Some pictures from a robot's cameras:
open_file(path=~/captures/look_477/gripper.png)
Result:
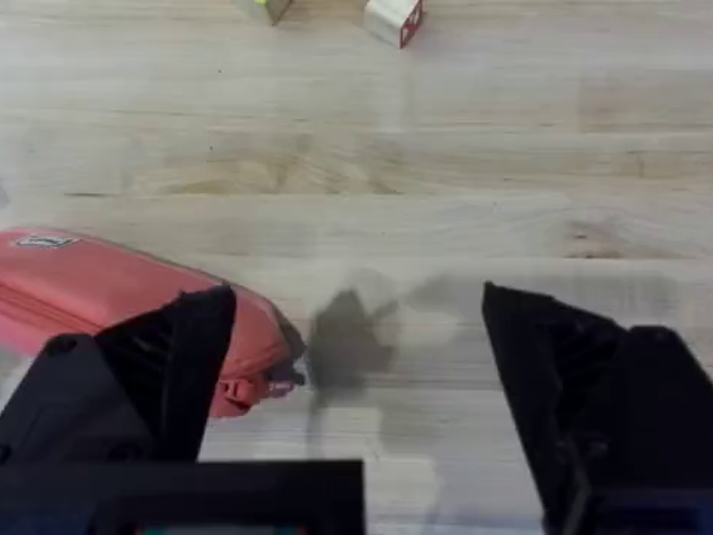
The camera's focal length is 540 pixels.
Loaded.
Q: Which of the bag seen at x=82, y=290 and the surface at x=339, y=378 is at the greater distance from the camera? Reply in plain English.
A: The farther one is the surface at x=339, y=378.
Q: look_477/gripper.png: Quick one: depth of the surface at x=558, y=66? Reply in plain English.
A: Its depth is about 0.395 m.
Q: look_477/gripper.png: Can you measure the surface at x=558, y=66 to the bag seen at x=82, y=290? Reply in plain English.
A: ~0.356 m
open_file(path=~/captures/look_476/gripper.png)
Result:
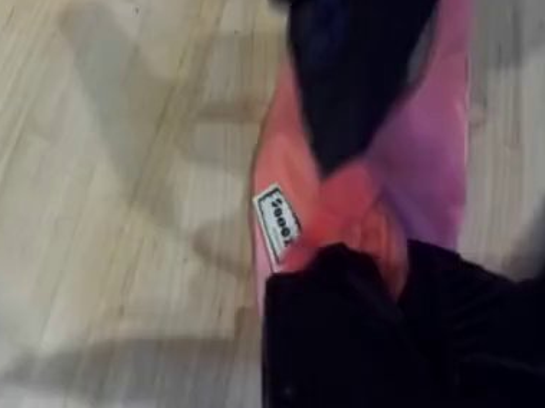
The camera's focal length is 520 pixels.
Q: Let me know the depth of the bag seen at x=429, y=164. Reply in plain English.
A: Close to 0.203 m.
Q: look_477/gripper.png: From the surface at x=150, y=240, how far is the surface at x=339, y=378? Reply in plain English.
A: Looks like 0.172 m.
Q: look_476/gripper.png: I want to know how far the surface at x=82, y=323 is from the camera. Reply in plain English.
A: Around 0.246 m.
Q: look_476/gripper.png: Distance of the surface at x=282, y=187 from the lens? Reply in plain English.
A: The surface at x=282, y=187 sits about 0.206 m away.
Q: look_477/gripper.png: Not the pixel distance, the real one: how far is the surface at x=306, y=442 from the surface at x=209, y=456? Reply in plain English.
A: Just about 0.068 m.
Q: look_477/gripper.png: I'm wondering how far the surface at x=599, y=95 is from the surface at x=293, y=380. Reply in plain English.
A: Just about 0.299 m.
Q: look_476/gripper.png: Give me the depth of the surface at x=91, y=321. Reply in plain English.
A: It's roughly 0.246 m from the lens.
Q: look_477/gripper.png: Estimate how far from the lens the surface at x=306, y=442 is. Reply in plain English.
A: Approximately 0.378 m.
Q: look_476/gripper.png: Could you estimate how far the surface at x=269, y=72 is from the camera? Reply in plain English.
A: 0.305 m.
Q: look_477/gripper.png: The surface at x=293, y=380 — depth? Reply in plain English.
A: Close to 0.381 m.
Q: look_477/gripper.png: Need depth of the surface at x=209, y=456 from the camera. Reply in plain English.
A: Roughly 0.380 m.
